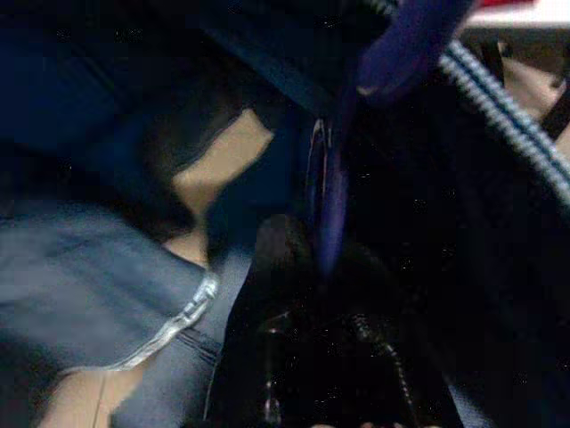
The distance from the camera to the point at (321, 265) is 0.068 m.
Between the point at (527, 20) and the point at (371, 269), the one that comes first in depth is the point at (371, 269).
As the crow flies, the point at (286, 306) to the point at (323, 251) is 0.014 m.
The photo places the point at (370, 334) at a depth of 0.057 m.
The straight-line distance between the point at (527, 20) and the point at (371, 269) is 0.394 m.
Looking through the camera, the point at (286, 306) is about 0.059 m away.
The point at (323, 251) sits 0.069 m from the camera.
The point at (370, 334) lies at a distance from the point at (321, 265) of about 0.016 m.
